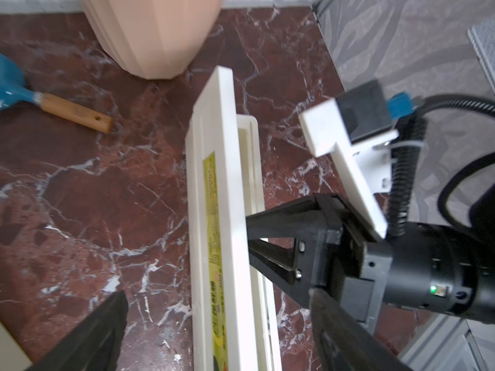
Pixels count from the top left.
Say how far the tool tip is from the wooden handle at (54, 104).
299 mm in a straight line.

